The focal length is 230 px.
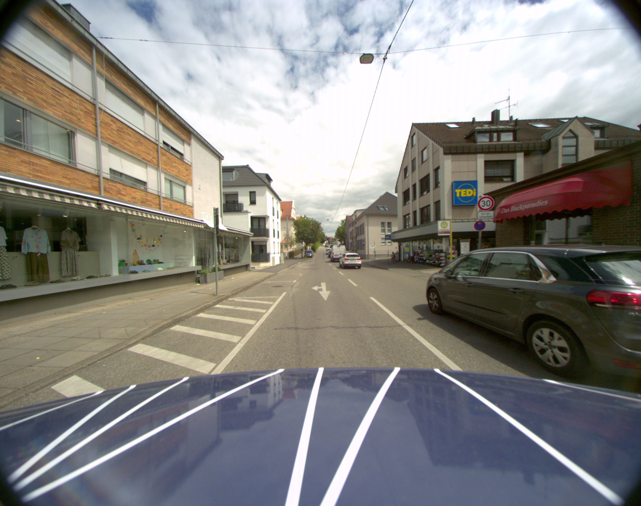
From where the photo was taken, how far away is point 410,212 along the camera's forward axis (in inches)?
1069

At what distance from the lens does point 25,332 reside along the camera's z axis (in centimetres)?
475

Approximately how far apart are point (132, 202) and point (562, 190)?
16.5 m

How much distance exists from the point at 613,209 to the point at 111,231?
47.8 feet

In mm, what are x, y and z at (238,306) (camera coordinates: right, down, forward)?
(-2783, 1716, 7550)

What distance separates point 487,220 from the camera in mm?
9061

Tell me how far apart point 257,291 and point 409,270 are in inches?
543

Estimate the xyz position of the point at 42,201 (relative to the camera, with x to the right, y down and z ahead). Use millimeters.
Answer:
(-6112, -1177, 4930)

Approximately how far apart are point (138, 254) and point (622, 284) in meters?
12.8

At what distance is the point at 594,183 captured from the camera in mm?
6118

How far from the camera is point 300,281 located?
1412 centimetres

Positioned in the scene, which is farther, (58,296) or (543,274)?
(58,296)

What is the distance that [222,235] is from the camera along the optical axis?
47.4ft

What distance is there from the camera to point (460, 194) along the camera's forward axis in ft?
61.6

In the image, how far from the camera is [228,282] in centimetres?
1294

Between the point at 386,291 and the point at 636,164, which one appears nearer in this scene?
the point at 636,164

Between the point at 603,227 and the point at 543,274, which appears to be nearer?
the point at 543,274

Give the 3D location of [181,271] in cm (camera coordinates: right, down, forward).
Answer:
(-630, 73, 1012)

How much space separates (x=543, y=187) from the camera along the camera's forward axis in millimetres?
8034

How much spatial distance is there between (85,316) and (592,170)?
14.5 m

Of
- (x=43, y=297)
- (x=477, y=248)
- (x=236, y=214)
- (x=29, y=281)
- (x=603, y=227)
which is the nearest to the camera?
(x=43, y=297)

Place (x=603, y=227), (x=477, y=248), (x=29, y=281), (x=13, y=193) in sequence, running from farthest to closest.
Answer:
(x=477, y=248), (x=603, y=227), (x=29, y=281), (x=13, y=193)

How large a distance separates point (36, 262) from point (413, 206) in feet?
91.3
